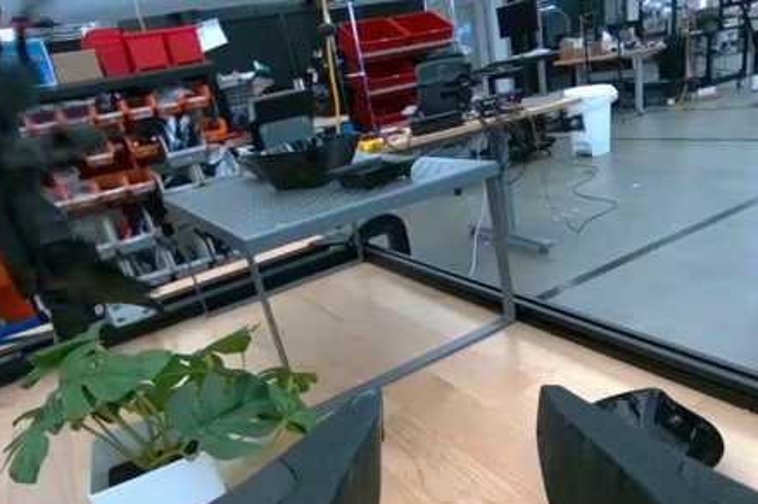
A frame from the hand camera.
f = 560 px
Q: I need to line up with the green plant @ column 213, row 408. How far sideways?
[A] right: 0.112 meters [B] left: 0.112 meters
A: [B] left: 0.112 meters
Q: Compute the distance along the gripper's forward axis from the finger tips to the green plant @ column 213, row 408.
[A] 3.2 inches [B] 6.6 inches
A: [B] 6.6 inches
